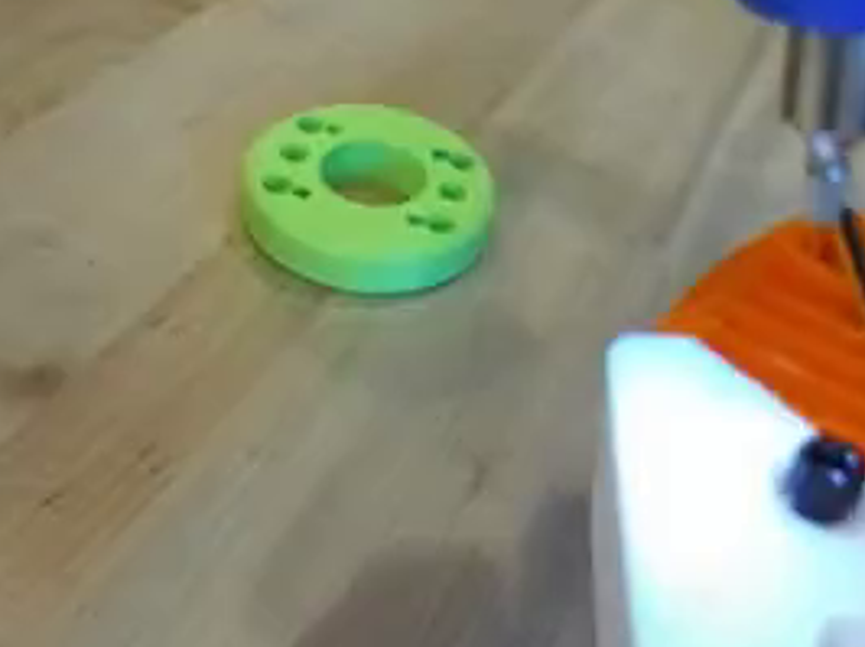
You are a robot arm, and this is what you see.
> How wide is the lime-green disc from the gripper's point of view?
8.5 cm
